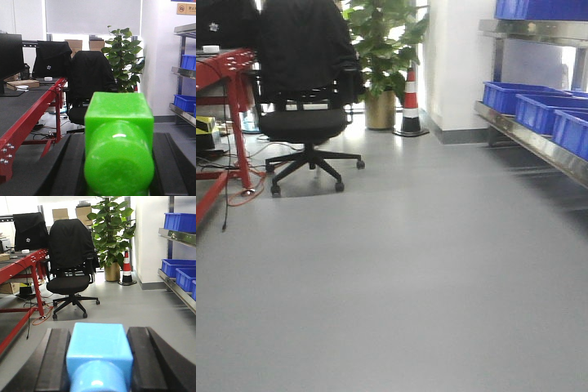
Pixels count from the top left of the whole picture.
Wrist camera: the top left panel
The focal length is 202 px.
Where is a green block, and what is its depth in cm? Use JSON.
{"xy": [118, 164], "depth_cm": 7.9}
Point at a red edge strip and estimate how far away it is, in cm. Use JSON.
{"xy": [25, 122], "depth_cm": 103.6}
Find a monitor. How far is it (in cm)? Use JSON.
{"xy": [6, 57], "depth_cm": 144.7}
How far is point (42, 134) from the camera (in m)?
2.57
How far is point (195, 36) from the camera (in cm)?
276.2
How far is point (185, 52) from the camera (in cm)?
293.0
